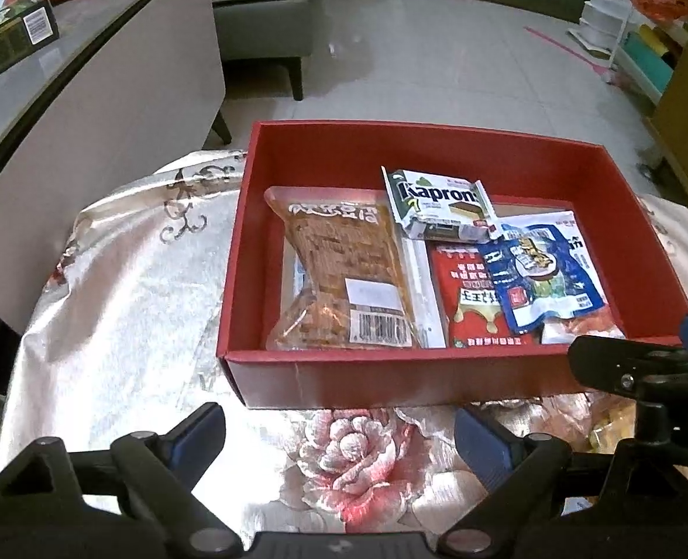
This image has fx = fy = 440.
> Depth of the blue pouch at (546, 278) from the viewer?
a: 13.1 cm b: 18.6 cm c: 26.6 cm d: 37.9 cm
c
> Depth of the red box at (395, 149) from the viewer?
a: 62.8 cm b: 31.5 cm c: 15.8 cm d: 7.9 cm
b
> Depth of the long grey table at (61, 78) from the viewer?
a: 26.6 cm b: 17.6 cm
a
